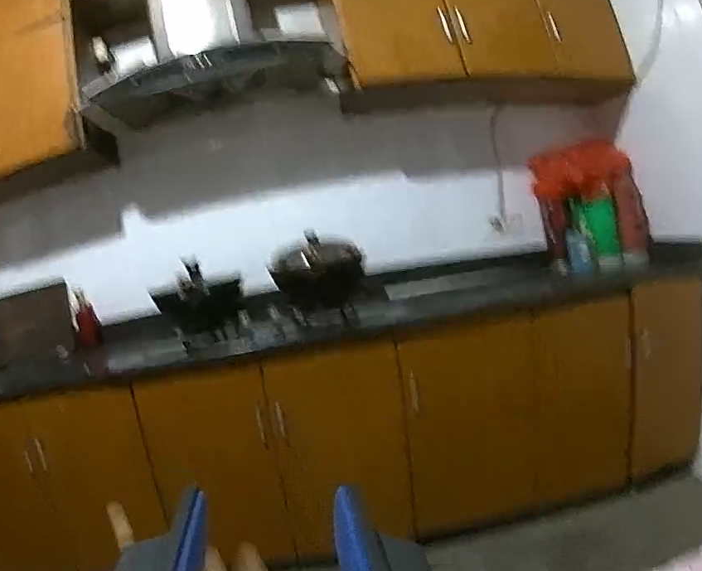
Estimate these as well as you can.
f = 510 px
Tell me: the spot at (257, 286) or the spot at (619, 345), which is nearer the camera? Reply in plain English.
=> Between the spot at (257, 286) and the spot at (619, 345), the one closer to the camera is the spot at (619, 345).
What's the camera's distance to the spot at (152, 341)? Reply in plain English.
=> The spot at (152, 341) sits 1.66 m from the camera.
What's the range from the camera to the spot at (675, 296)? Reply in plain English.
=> The spot at (675, 296) sits 1.51 m from the camera.
